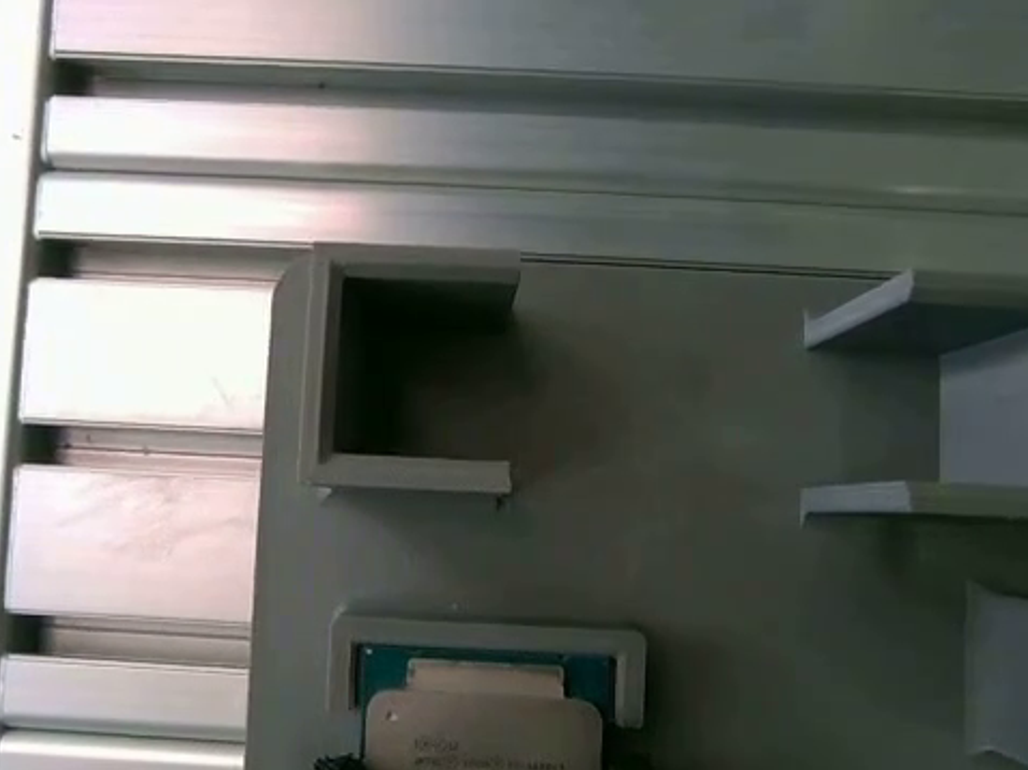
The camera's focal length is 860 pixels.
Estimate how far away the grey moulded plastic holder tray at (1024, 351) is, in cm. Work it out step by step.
Physical size ≈ 3.8 cm
Edge pixels: (962, 514), (964, 275)
Size in pixels = √((964 - 962)² + (514 - 275)²) = 239 px
Depth = focal length × physical size / size in pixels = 860 × 3.8 / 239 = 13.7 cm
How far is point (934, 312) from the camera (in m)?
0.138
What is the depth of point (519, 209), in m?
0.179
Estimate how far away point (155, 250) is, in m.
0.183
